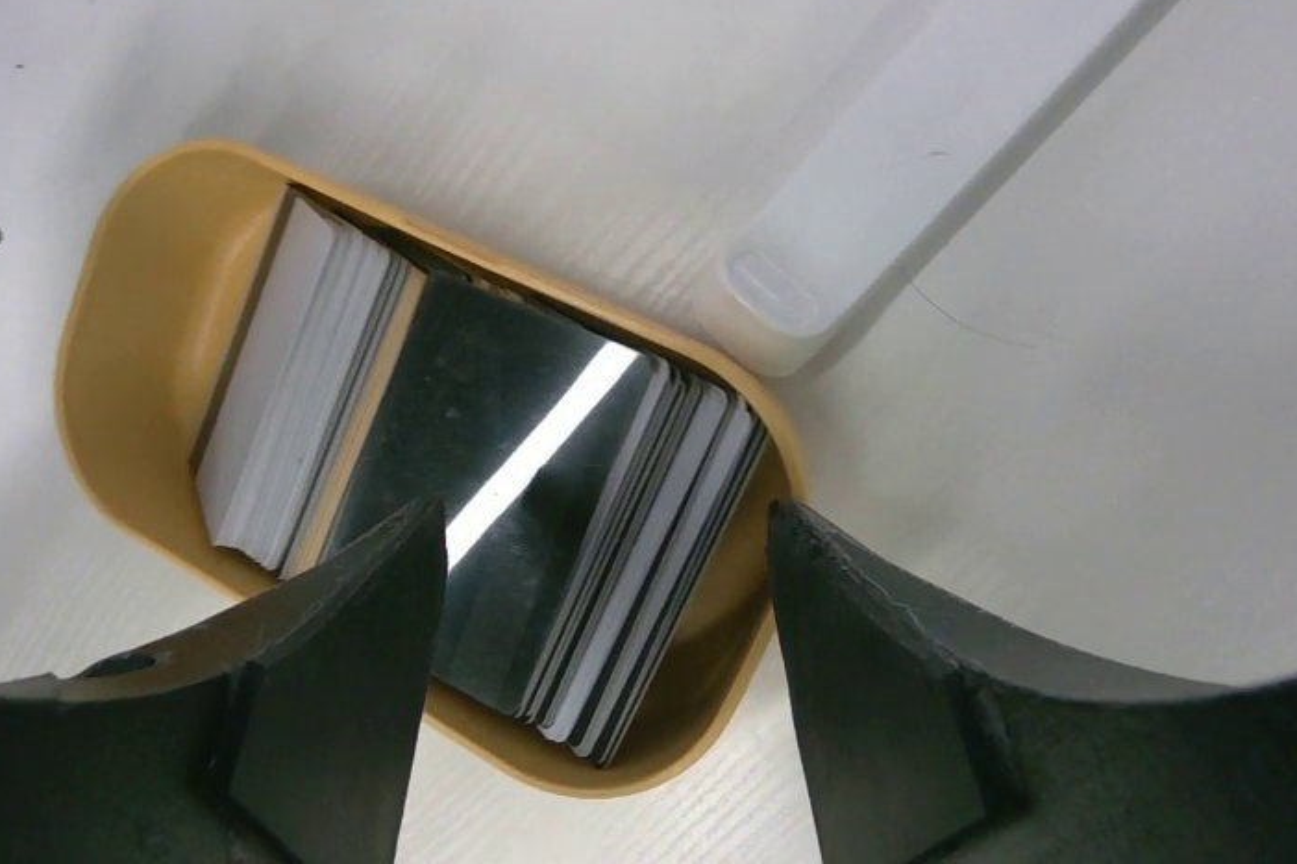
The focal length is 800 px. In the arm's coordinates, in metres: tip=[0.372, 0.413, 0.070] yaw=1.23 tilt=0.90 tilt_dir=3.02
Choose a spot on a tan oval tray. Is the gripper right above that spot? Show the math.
Tan oval tray: pixel (187, 215)
Going straight down, the gripper lands at: (630, 500)
Error right in the picture ≈ -0.124 m
Error up in the picture ≈ 0.071 m
Picture right, in the arm's axes = (cos(yaw), sin(yaw)) = (cos(1.23), sin(1.23)) = (0.334, 0.942)
Picture up, in the arm's axes = (-sin(yaw), cos(yaw)) = (-0.942, 0.334)
Move = error right * picture right + error up * picture up = -0.124 * (0.334, 0.942) + 0.071 * (-0.942, 0.334) = (-0.108, -0.093) m
New position = tip + move = (0.372, 0.413) + (-0.108, -0.093) = (0.264, 0.320) m
Length of the move = sqrt((-0.108)^2 + (-0.093)^2) = 0.143 m
Lined up (within 0.02 m)? 0.143 >= 0.02, so no
